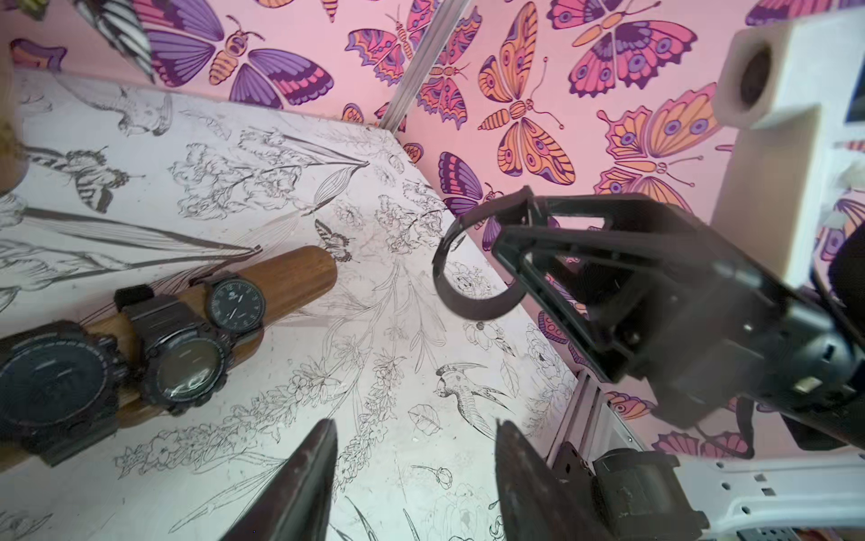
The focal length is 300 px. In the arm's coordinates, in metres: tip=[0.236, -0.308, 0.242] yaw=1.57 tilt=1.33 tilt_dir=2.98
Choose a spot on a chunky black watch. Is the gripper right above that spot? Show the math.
Chunky black watch: at (64, 369)
Going straight down, the gripper lands at: (250, 538)
Gap right in the image ≈ -0.131 m
Gap up in the image ≈ 0.046 m
Image right, in the arm's axes = (cos(yaw), sin(yaw)) = (cos(1.57), sin(1.57)) = (0.001, 1.000)
Image up, in the arm's axes = (-sin(yaw), cos(yaw)) = (-1.000, 0.001)
Move = gap right × image right + gap up × image up = -0.131 × (0.001, 1.000) + 0.046 × (-1.000, 0.001) = (-0.046, -0.131) m
New position = tip + move = (0.236, -0.308) + (-0.046, -0.131) = (0.190, -0.439) m
Length of the move = √((-0.046)² + (-0.131)²) = 0.139 m
Lined up (within 0.02 m)? 0.139 ≥ 0.02, so no
